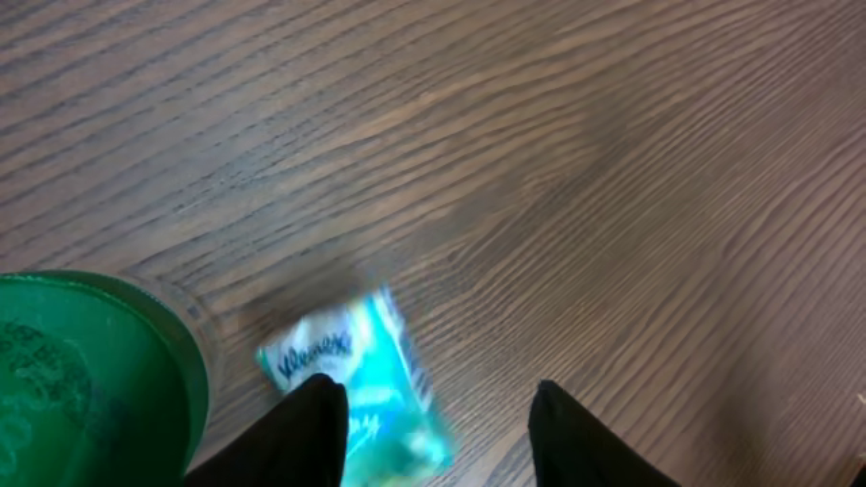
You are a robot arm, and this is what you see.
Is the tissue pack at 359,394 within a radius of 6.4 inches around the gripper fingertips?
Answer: yes
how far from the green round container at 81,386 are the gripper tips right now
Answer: The gap is 2.7 inches.
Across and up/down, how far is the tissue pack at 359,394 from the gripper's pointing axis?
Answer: Shift 1.2 inches left and 2.4 inches down.
